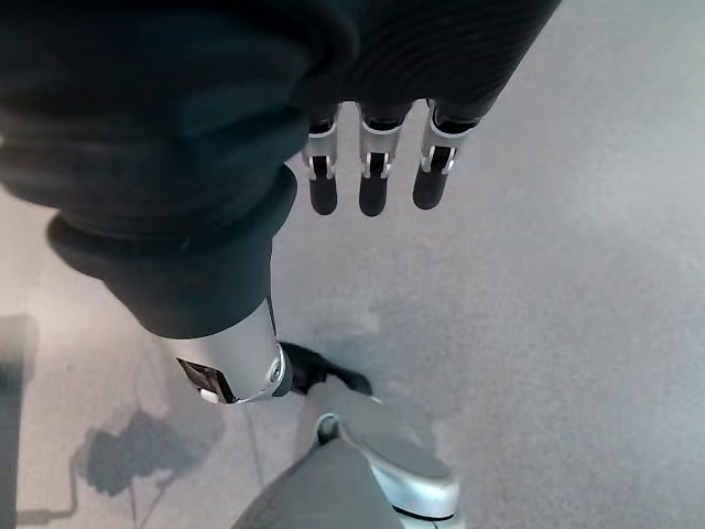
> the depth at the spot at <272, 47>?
2.4 inches
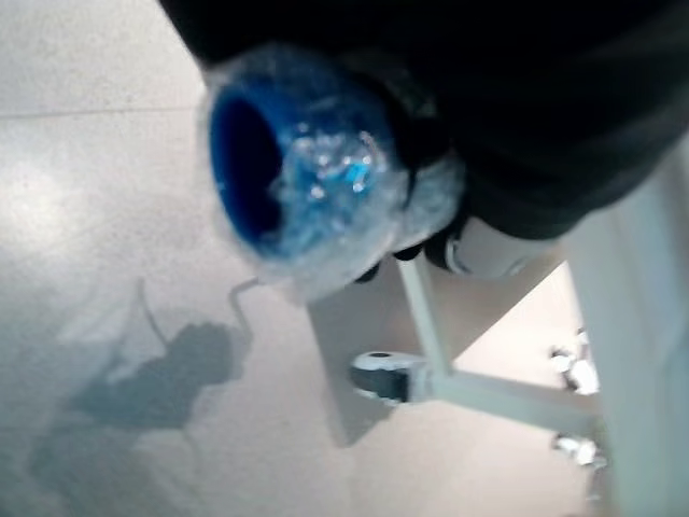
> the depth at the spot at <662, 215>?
8.4 inches
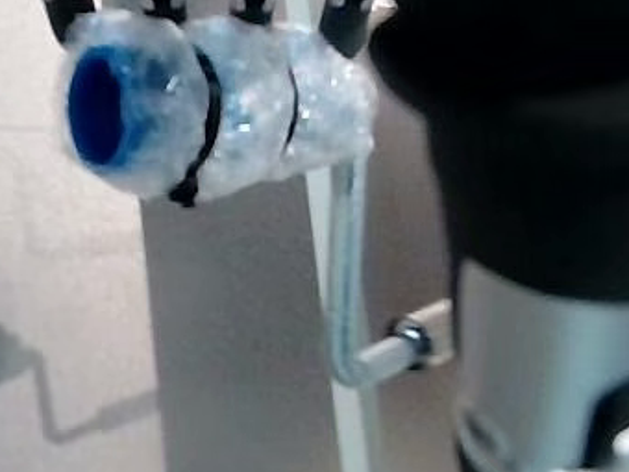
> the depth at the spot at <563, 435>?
4.4 inches
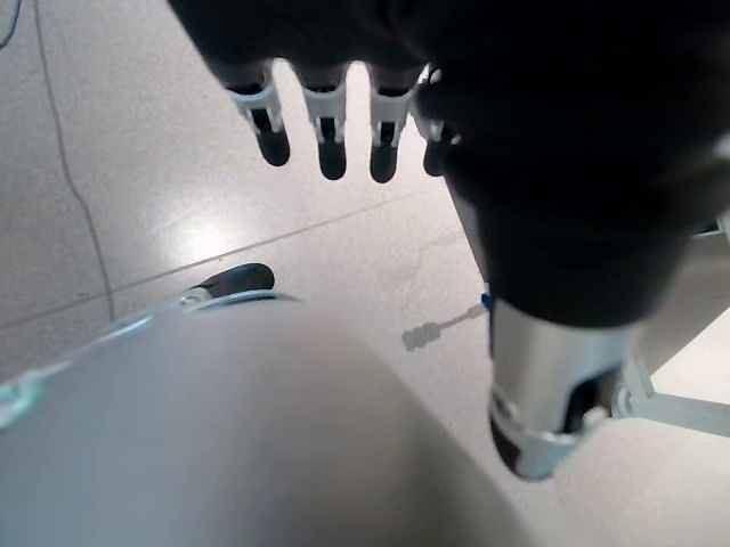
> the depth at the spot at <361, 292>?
26.6 inches
